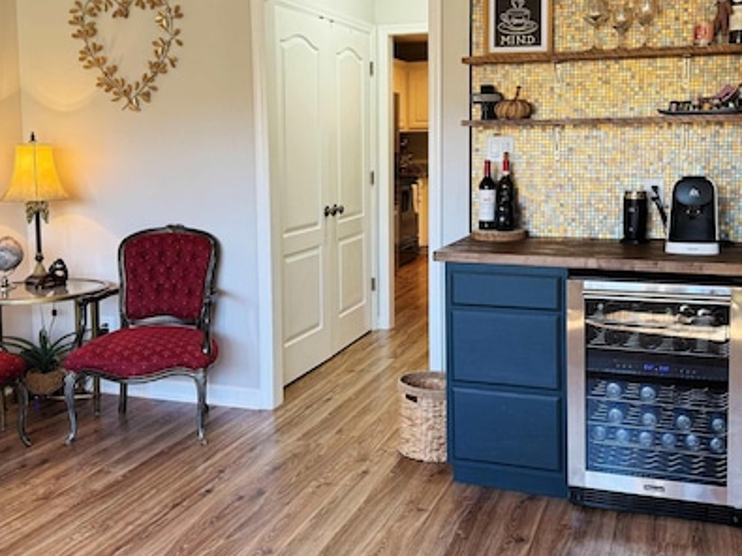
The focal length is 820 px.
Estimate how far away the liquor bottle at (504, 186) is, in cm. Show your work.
Edges: (507, 151), (503, 230)
Real size ≈ 34.5 cm
Size in the image = √((507 - 503)² + (230 - 151)²) = 79 px
Distance from the camera = focal length · real size / size in the image = 820 · 34.5 / 79 = 358.1 cm
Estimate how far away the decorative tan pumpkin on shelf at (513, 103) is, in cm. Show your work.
Edges: (495, 108), (535, 108)
Real size ≈ 17.3 cm
Size in the image = 535 - 495 = 40 px
Distance from the camera = focal length · real size / size in the image = 820 · 17.3 / 40 = 354.6 cm
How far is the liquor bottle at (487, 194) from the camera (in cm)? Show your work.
Edges: (488, 159), (485, 229)
Real size ≈ 30.8 cm
Size in the image = √((488 - 485)² + (229 - 159)²) = 70 px
Distance from the camera = focal length · real size / size in the image = 820 · 30.8 / 70 = 360.8 cm
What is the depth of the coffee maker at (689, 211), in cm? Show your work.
Edges: (693, 176), (693, 255)
Real size ≈ 30.3 cm
Size in the image = 255 - 176 = 79 px
Distance from the camera = focal length · real size / size in the image = 820 · 30.3 / 79 = 314.5 cm
